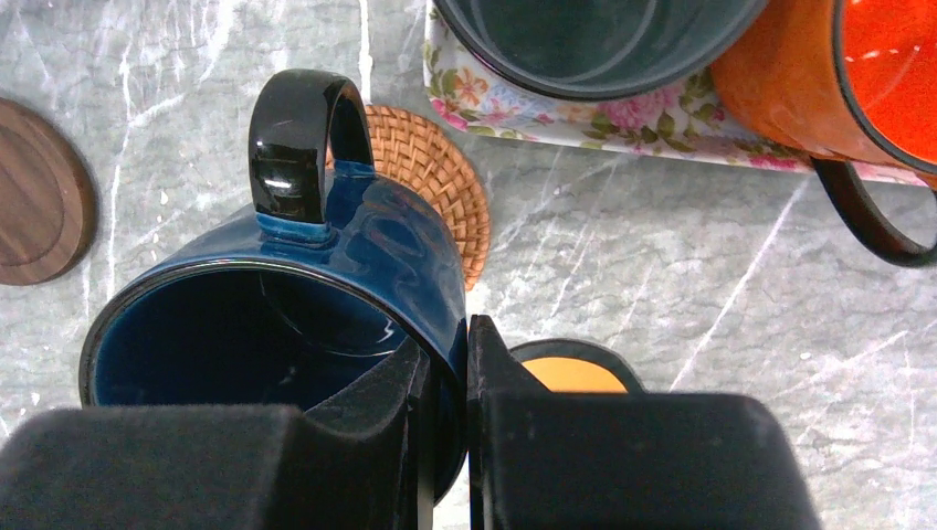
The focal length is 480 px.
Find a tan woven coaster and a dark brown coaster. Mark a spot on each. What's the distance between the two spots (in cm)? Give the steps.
Tan woven coaster: at (418, 159), depth: about 21.0 cm
Dark brown coaster: at (46, 193), depth: about 22.1 cm
Gap across the image: about 17.6 cm
Depth gap = 22.1 - 21.0 = 1.1 cm
Straight-line distance = sqrt(gap across the image^2 + depth gap^2) = sqrt(17.6^2 + 1.1^2) = 17.6 cm
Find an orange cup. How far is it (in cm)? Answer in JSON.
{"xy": [824, 76], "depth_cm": 12.2}
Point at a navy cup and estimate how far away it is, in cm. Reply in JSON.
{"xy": [259, 320], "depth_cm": 16.9}
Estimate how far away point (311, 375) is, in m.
0.175
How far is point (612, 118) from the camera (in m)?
0.204
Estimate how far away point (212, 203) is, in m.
0.225
